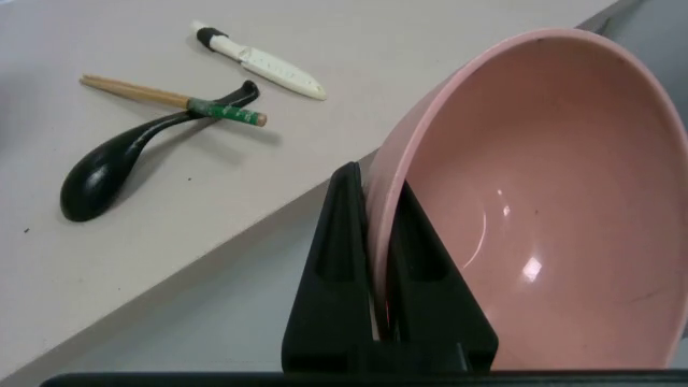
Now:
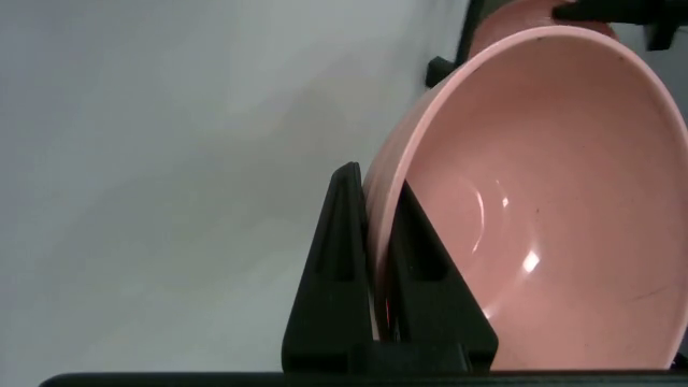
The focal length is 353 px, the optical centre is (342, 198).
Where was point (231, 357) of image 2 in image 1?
out of view
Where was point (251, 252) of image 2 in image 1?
hidden
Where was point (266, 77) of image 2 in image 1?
hidden
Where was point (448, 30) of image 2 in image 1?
hidden
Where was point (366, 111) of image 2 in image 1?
hidden
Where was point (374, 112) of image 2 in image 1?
hidden
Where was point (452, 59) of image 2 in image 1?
hidden
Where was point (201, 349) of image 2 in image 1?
out of view
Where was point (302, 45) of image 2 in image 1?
hidden
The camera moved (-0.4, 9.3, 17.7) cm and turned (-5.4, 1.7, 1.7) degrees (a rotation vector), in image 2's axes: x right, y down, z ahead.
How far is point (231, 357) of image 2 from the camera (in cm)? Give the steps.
Match in image 1: out of view, so can't triangulate
Estimated depth ≈ 30.9 cm
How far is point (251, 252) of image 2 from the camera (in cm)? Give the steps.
Match in image 1: hidden, so can't triangulate
Estimated depth ≈ 22.7 cm
